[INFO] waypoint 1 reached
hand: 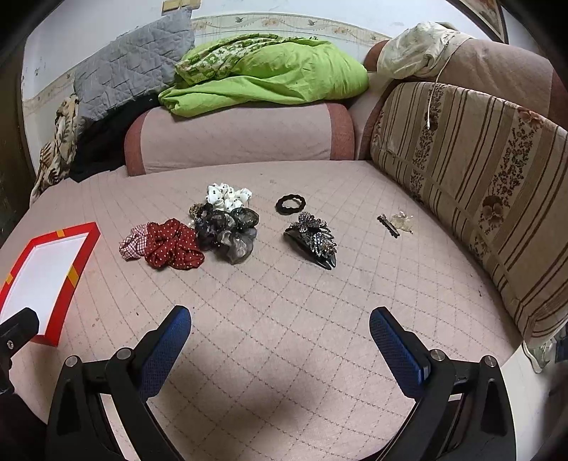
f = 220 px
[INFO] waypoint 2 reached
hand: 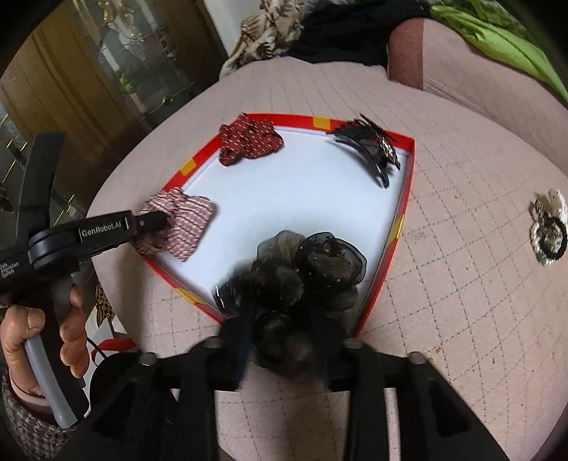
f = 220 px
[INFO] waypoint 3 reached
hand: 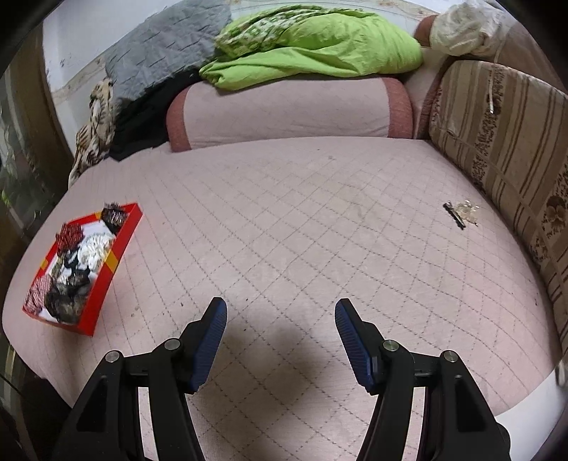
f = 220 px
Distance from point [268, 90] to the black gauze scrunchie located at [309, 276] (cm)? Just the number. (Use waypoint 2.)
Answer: 48.1
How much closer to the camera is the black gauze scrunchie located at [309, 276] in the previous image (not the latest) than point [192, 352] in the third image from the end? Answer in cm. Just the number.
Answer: 7.2
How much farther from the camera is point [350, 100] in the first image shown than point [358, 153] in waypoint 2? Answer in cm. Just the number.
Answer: 44.7
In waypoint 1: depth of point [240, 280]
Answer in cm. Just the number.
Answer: 28.7
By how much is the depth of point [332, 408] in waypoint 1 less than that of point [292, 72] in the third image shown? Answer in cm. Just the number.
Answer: 31.2
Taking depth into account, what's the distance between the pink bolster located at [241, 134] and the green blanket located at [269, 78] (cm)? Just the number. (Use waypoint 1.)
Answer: 21.2
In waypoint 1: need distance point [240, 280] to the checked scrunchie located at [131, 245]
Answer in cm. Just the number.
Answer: 19.1
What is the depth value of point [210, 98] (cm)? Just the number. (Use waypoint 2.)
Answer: 50.3
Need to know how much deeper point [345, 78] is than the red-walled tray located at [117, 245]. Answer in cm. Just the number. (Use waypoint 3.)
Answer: 20.0
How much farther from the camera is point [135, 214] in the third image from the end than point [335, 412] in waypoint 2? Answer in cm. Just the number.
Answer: 27.5
